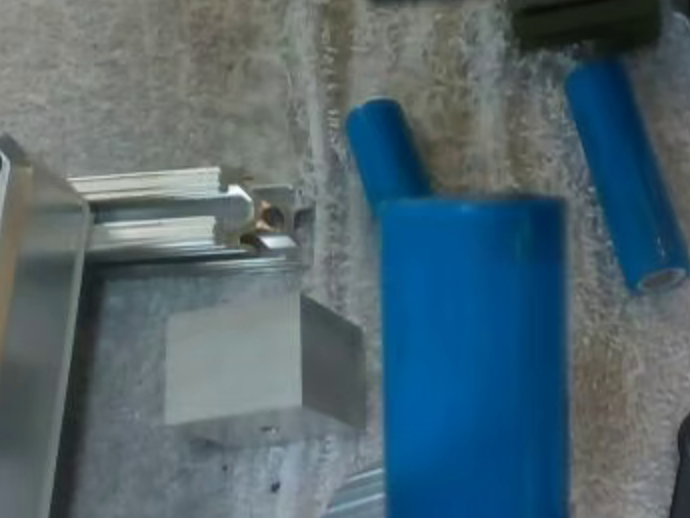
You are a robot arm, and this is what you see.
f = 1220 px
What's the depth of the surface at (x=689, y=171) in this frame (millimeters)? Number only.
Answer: 329
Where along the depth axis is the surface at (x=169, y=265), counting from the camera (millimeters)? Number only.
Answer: 364
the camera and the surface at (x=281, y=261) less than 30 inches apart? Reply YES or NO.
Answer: YES
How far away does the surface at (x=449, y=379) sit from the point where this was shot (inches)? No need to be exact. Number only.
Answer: 4
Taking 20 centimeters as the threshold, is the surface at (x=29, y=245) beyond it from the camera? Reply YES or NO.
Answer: YES
